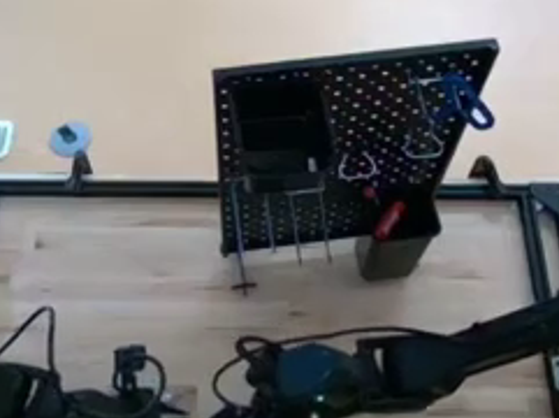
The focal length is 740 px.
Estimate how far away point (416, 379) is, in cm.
76.2
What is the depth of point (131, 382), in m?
0.93
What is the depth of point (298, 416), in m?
0.84
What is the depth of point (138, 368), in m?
0.91
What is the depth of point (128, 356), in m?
0.91
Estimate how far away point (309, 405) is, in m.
0.83
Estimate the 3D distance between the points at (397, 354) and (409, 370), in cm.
2.3
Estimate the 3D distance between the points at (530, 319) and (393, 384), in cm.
15.3
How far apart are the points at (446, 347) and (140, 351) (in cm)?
36.8
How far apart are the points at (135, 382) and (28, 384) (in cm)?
13.6
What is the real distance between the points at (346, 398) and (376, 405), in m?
0.03
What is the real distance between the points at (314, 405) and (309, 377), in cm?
8.7
